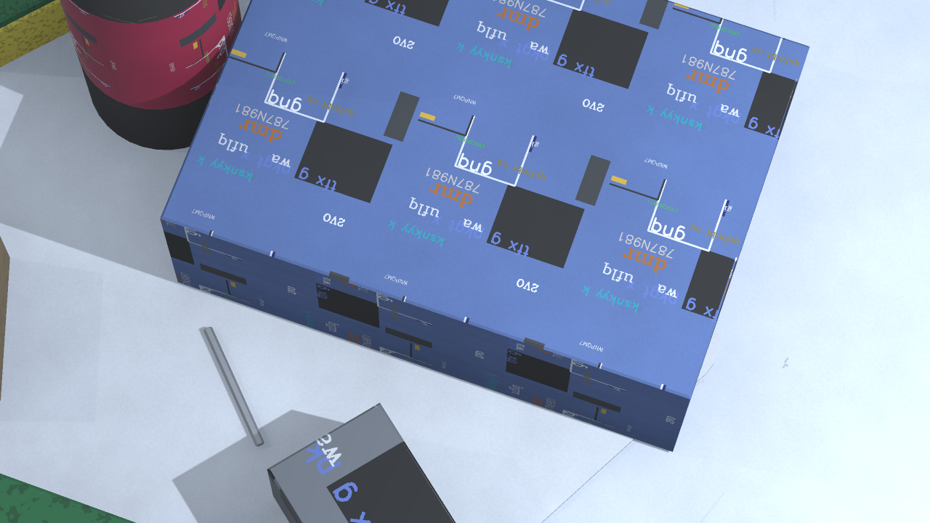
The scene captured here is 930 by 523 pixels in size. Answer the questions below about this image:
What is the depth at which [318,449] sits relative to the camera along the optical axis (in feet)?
3.03

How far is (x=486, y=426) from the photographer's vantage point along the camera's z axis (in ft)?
3.18

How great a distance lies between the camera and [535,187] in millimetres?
923

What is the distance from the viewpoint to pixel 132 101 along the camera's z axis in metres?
0.96

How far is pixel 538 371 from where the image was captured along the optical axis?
93.1 cm

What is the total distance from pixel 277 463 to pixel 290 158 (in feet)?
0.34

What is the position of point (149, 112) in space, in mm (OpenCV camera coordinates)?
(-112, -53, 966)

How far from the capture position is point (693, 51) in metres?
0.94

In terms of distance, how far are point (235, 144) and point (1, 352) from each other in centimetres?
12.1

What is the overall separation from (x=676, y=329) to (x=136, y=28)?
205 millimetres

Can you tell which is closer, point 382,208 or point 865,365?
point 382,208

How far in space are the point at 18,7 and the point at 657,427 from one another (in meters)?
0.28

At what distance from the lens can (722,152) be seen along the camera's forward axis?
92.8cm

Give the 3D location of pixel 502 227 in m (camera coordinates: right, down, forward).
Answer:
(0.013, -0.011, 0.919)

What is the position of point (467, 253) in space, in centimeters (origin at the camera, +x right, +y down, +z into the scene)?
(0.1, -0.3, 91.5)

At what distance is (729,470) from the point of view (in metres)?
0.97

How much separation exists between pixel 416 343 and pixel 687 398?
105 mm

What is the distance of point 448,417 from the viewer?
0.97m
